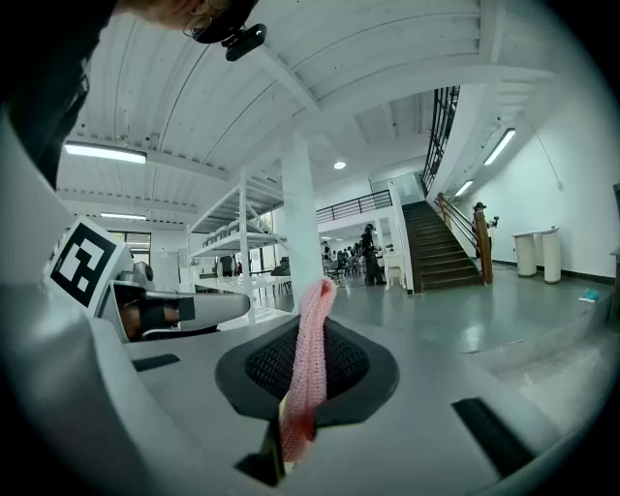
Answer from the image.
Which is the more faraway one, the cloth at (x=310, y=354) or pixel (x=268, y=142)?
(1) pixel (x=268, y=142)
(2) the cloth at (x=310, y=354)
Answer: 1
Which is the more faraway one, pixel (x=407, y=206) or pixel (x=401, y=284)?
(1) pixel (x=407, y=206)
(2) pixel (x=401, y=284)
Answer: 1
Which is the more faraway one, pixel (x=228, y=145) or pixel (x=430, y=203)?
(1) pixel (x=228, y=145)
(2) pixel (x=430, y=203)
Answer: 2
Which is the more faraway one, pixel (x=413, y=243) or pixel (x=247, y=141)?
(1) pixel (x=247, y=141)
(2) pixel (x=413, y=243)
Answer: 2
